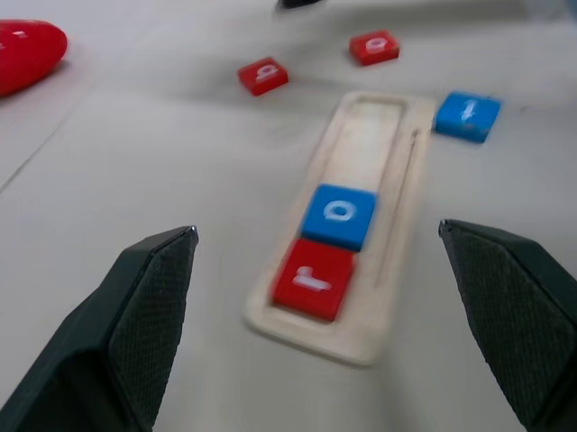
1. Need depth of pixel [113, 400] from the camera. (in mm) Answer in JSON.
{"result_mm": 61}
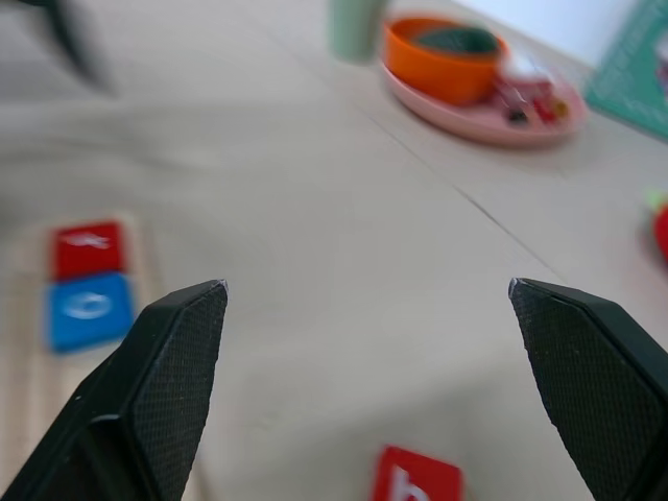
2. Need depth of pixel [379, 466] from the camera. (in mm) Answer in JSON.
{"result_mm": 148}
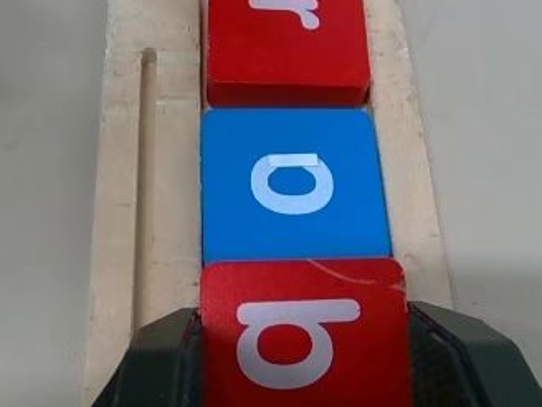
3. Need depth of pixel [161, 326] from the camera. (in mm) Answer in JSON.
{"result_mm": 90}
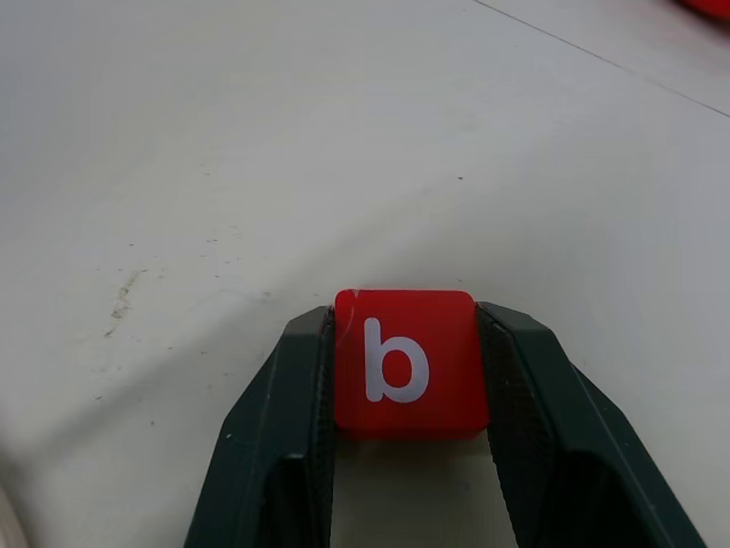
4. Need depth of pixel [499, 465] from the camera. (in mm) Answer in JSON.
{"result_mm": 78}
